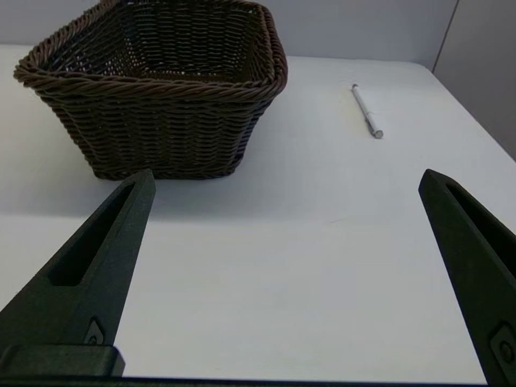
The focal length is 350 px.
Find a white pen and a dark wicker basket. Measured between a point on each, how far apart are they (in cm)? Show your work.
White pen: at (375, 133), depth ~ 41.1 cm
Dark wicker basket: at (182, 55), depth ~ 48.5 cm
Offset in the image plane ~ 27.4 cm
Depth offset = 48.5 - 41.1 = 7.4 cm
Total distance = sqrt(offset in the image plane**2 + depth offset**2) = sqrt(27.4**2 + 7.4**2) = 28.4 cm
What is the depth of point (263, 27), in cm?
36.7
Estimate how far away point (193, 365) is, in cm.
19.6
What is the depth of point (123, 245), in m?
0.097
